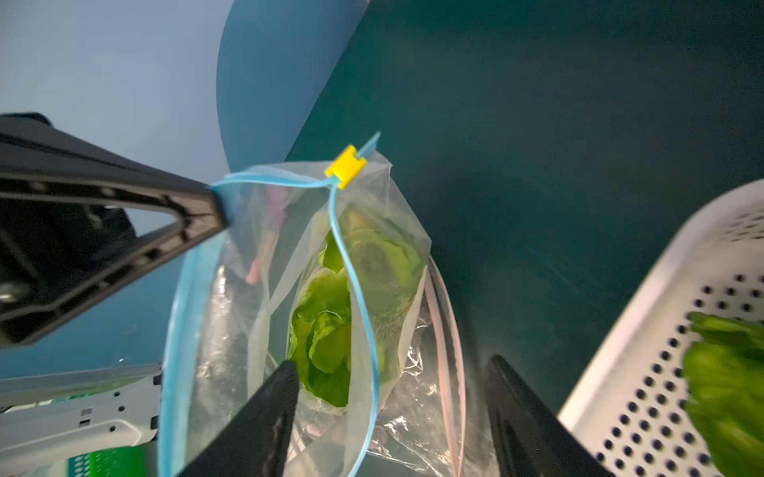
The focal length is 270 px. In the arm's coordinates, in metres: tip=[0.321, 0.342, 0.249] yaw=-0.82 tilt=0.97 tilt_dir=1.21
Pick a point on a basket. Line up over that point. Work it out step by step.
Basket: pixel (622, 413)
Where the gripper would land: (510, 350)
Error right in the image ≈ 0.080 m
Error up in the image ≈ -0.043 m
Image right, in the arm's axes = (cos(yaw), sin(yaw)) = (cos(-0.82), sin(-0.82)) = (0.682, -0.731)
Image up, in the arm's axes = (-sin(yaw), cos(yaw)) = (0.731, 0.682)
Move = error right · image right + error up · image up = 0.080 · (0.682, -0.731) + (-0.043) · (0.731, 0.682) = (0.023, -0.088) m
Goal = tip + move = (0.321, 0.342) + (0.023, -0.088) = (0.344, 0.254) m
Distance to move = √(0.023² + (-0.088)²) = 0.091 m
Lined up to begin with (within 0.02 m)? 0.091 ≥ 0.02, so no
